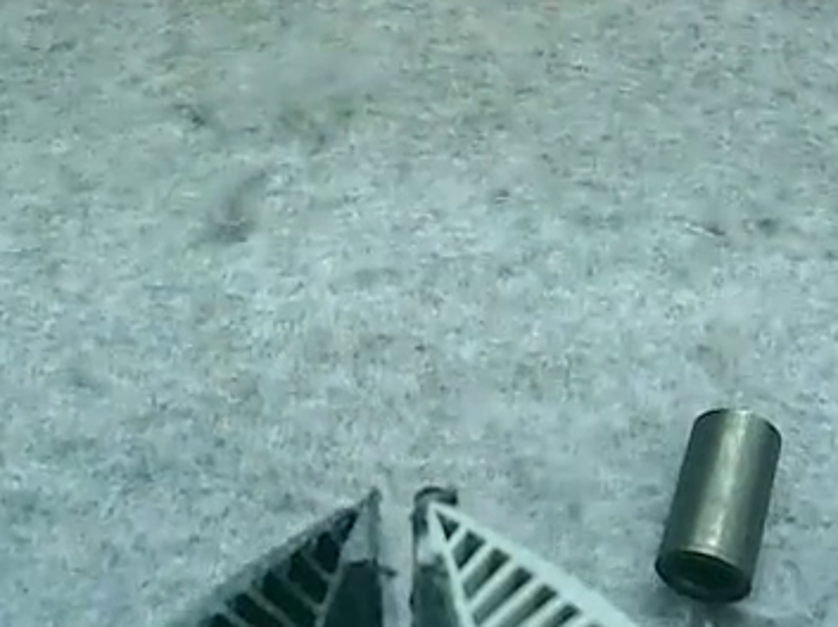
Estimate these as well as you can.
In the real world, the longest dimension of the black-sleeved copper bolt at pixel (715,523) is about 39 millimeters.
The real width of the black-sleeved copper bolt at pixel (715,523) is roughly 17 millimeters.
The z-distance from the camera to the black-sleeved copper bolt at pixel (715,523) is 198 millimeters.
